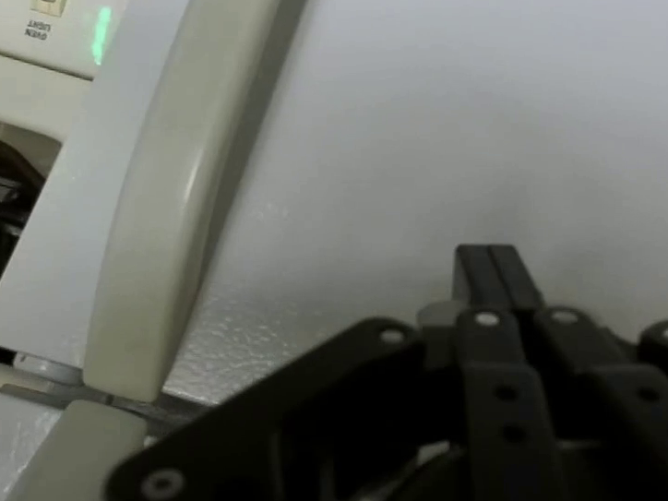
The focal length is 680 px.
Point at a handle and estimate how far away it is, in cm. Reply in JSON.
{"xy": [149, 281], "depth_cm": 21.2}
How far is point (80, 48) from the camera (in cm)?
33.9
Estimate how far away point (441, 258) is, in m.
0.230
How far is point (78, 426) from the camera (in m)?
0.210
